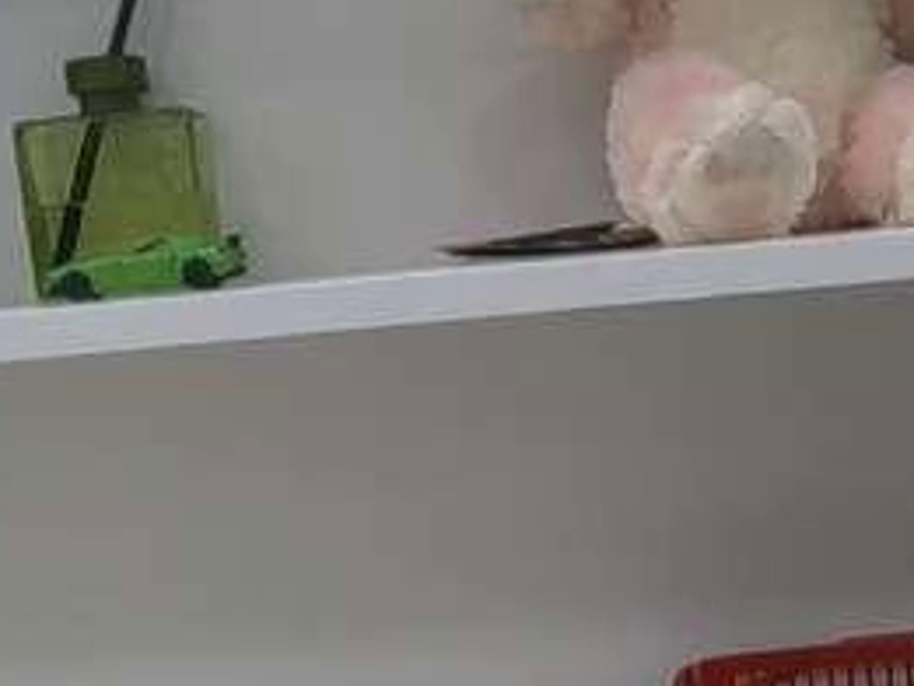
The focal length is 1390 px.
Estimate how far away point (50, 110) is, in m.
0.714
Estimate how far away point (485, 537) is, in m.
0.752
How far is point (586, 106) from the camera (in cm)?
71.6
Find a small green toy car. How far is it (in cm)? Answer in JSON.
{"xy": [159, 267], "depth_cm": 55.9}
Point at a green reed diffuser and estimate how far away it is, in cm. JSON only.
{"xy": [113, 180], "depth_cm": 68.5}
